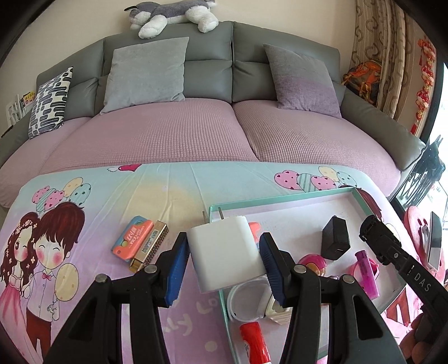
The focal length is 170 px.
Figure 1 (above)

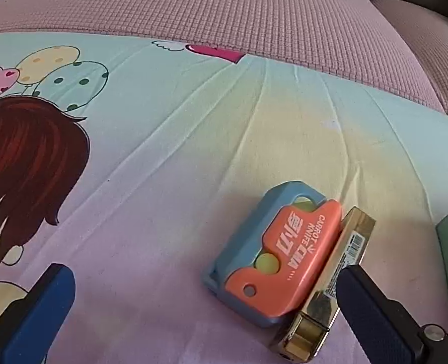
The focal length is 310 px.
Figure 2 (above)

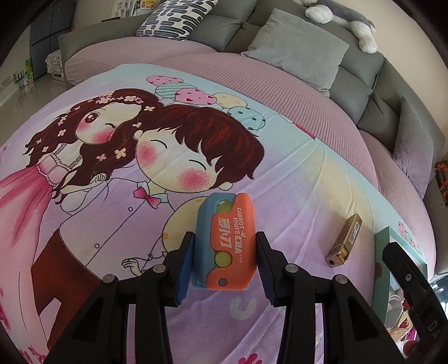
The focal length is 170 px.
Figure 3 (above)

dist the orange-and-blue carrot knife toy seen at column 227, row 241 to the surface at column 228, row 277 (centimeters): 2.4
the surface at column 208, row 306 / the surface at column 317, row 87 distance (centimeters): 77.5
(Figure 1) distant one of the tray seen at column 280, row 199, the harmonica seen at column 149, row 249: tray
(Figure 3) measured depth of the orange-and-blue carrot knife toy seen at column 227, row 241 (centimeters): 10.5
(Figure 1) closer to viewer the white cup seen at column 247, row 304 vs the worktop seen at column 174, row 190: white cup
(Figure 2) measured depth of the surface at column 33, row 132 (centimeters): 16.8
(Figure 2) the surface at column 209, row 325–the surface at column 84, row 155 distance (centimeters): 11.6
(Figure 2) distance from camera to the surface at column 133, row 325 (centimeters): 11.9
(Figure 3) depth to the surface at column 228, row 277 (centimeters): 9.7
